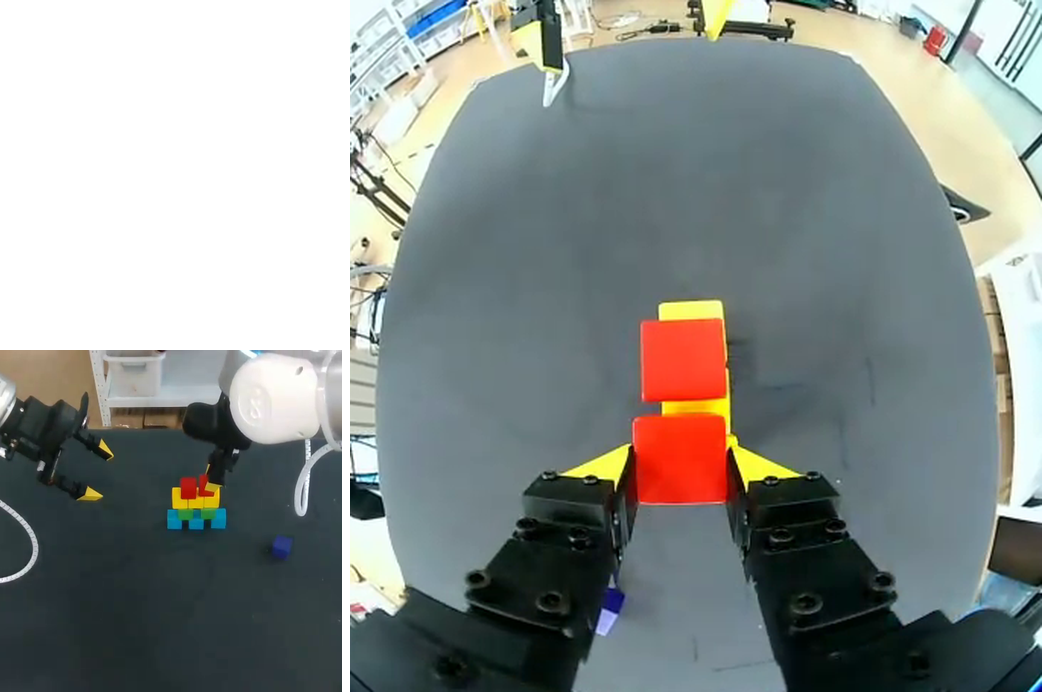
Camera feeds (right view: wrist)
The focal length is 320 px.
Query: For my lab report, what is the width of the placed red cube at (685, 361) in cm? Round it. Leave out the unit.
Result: 3
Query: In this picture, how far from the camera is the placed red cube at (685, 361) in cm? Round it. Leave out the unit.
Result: 11
